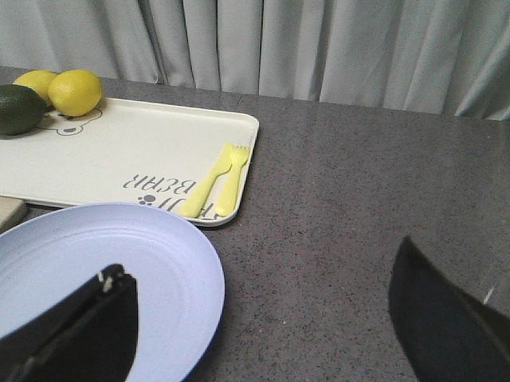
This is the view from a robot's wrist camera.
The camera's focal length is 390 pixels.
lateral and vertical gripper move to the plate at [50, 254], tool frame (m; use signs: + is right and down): [-0.20, 0.13]
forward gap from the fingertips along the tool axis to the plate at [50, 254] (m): 0.23
